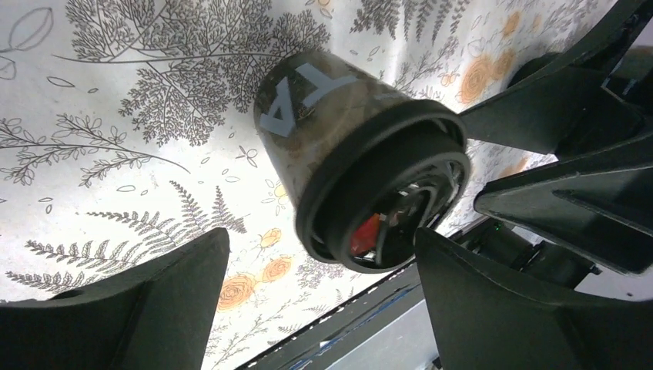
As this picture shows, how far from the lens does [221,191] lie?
0.214m

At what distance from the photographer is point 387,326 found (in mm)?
509

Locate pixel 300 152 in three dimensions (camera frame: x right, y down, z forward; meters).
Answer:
(-0.011, -0.015, 0.137)

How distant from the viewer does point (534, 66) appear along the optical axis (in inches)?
13.55

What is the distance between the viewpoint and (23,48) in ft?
0.418

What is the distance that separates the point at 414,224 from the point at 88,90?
0.513ft

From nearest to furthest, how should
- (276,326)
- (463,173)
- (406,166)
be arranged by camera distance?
(406,166), (463,173), (276,326)

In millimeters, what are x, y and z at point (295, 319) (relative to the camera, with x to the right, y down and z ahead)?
(-35, 138, 349)

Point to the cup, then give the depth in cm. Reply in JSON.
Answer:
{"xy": [346, 146], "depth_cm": 11.7}

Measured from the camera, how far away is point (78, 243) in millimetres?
178

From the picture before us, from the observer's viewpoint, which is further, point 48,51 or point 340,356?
point 340,356

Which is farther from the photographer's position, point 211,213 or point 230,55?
point 211,213

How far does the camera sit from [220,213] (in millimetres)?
222

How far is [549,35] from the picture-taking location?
34.9 centimetres

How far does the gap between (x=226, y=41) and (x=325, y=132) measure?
8.2 centimetres

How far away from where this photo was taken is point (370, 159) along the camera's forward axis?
0.118 m

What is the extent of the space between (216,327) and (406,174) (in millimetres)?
240

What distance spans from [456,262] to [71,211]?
18.3 centimetres
